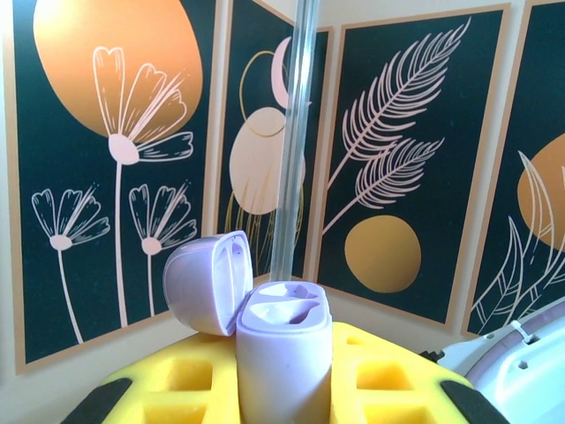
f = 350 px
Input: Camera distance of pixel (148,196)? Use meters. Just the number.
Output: 0.583
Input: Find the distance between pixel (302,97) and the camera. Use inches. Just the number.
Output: 33.3
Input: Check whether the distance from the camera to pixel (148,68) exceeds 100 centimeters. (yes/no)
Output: No.
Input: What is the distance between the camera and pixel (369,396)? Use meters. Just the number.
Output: 0.059
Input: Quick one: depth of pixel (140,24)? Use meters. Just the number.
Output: 0.517
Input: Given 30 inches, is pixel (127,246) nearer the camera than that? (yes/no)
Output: Yes.
